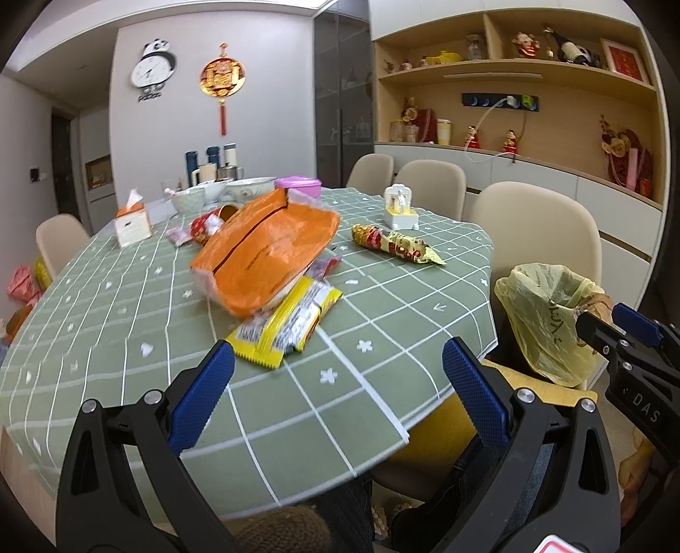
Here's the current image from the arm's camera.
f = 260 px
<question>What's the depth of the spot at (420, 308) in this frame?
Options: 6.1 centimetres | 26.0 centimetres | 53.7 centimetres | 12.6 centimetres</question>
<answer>26.0 centimetres</answer>
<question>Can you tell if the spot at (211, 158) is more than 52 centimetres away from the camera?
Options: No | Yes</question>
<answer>Yes</answer>
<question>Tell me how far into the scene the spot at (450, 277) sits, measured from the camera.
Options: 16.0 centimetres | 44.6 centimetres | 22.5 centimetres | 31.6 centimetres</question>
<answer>31.6 centimetres</answer>
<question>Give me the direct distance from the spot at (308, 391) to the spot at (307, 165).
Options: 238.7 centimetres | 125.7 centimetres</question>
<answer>238.7 centimetres</answer>
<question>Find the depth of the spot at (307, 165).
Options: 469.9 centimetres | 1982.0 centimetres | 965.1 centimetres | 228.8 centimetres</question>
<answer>228.8 centimetres</answer>
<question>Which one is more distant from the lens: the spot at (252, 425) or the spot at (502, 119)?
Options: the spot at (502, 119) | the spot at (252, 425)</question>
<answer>the spot at (502, 119)</answer>
